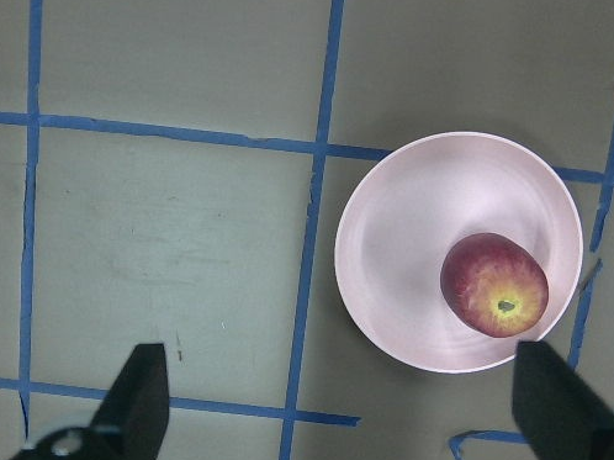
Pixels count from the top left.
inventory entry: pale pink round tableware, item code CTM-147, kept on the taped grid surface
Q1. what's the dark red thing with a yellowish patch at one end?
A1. an apple

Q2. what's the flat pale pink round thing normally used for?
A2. serving or eating food

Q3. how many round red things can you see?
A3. there's just one round red thing.

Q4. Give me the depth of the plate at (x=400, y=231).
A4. Somewhere near 19.0 inches.

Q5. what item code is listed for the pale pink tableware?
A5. CTM-147

